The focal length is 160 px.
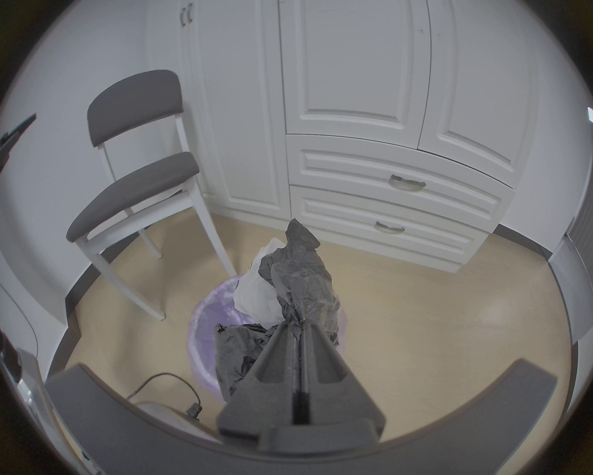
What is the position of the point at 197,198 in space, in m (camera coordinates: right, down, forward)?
(-0.237, -0.095, 0.342)

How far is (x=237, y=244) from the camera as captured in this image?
2.441 feet

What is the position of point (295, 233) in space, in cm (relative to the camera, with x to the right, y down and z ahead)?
(0.0, -0.4, 12.0)

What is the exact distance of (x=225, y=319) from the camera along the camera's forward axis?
295mm

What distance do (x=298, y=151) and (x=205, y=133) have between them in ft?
1.45

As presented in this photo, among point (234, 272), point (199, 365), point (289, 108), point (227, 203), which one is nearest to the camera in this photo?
point (199, 365)

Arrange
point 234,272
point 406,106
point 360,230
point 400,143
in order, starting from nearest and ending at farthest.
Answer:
point 406,106, point 400,143, point 234,272, point 360,230

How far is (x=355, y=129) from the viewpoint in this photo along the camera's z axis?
0.39 m

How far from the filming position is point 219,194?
0.79 metres

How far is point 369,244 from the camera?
0.64 meters

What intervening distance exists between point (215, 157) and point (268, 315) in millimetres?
755

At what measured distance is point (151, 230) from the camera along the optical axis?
2.835 ft

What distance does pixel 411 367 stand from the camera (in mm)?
329

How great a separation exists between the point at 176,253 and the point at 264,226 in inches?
18.95

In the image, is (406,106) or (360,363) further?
(360,363)

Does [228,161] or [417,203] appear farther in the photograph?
[228,161]

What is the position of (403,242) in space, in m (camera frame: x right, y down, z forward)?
(0.420, 0.017, 0.556)

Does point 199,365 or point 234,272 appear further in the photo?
point 234,272

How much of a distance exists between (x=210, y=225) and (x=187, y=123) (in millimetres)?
580

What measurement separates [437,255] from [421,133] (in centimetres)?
46.8

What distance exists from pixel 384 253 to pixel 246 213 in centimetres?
69.4

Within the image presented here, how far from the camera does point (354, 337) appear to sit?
0.42 meters

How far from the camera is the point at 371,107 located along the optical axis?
330mm
